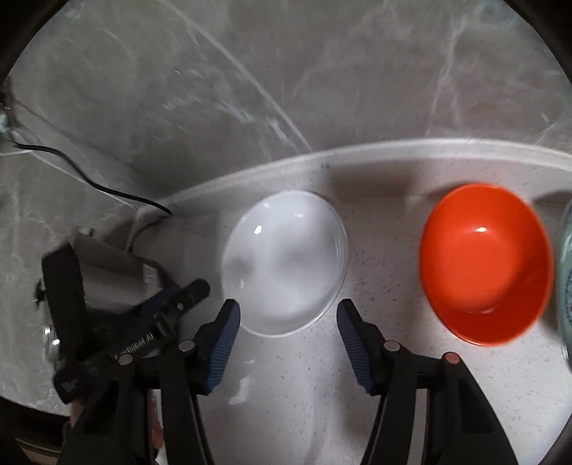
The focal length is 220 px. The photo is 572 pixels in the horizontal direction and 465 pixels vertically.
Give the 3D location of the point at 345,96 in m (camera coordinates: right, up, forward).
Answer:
(0.044, 0.112, 0.133)

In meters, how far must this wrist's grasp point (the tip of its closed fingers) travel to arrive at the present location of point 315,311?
0.08

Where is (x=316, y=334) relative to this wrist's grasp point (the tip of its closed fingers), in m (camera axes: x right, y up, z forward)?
(0.028, -0.051, 0.070)

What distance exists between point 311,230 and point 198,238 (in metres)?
0.22

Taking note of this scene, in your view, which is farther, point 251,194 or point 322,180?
point 251,194

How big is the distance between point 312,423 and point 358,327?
0.534 ft

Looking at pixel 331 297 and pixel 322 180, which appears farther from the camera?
pixel 322 180

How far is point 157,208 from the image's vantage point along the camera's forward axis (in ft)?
1.45

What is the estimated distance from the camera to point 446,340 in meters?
0.13

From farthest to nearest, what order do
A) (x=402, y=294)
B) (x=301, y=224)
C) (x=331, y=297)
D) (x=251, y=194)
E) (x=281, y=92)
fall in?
(x=251, y=194), (x=301, y=224), (x=331, y=297), (x=402, y=294), (x=281, y=92)

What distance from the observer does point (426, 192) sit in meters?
0.18

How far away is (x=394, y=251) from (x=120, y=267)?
351 millimetres

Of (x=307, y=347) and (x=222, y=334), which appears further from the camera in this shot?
(x=307, y=347)

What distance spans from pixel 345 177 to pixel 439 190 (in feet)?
0.33

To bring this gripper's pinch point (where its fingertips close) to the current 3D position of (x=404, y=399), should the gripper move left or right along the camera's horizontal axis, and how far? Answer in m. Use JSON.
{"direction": "right", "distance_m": 0.034}

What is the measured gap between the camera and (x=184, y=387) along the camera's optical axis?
53 mm

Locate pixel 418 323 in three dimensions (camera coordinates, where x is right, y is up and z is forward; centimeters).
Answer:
(11.2, -6.7, 15.2)

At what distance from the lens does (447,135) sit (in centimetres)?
12.7

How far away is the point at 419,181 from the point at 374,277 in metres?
0.10

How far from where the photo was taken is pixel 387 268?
0.603ft

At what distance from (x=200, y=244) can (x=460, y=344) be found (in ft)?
1.25

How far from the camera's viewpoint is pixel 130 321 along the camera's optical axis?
0.14 m

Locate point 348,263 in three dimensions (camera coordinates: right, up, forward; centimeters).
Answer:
(6.1, -1.8, 20.6)

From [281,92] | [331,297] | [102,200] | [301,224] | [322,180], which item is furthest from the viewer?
[102,200]

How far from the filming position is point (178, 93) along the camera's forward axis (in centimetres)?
14.5

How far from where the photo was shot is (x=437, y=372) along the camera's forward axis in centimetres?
5.5

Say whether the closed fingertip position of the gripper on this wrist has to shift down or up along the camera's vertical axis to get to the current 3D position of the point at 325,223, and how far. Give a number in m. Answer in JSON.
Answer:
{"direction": "up", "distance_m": 0.060}
